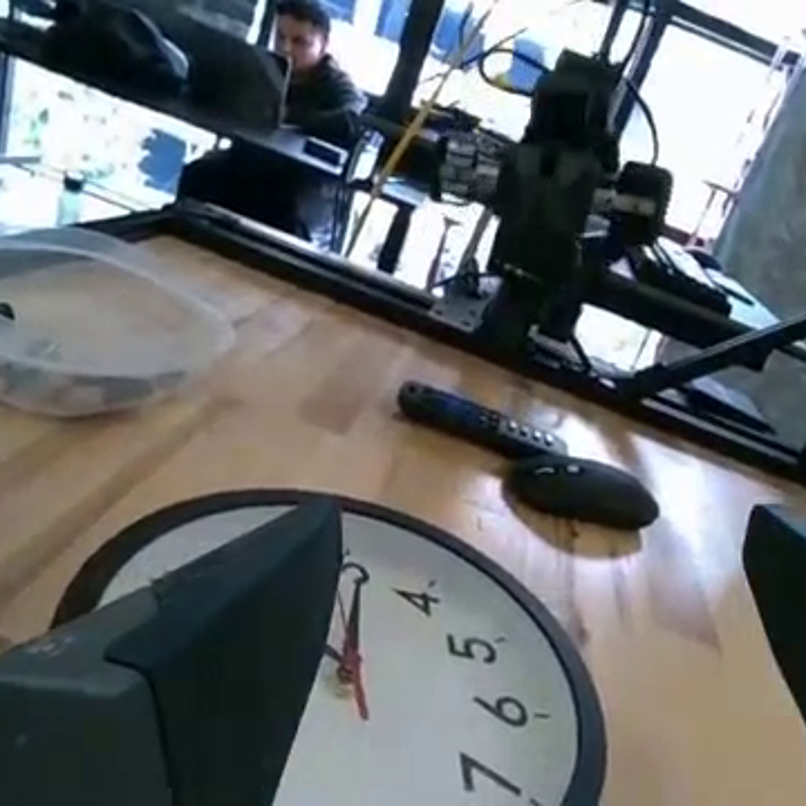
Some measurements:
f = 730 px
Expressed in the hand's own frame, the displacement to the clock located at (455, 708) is 2.2 cm to the left, 15.3 cm down and 13.2 cm forward.
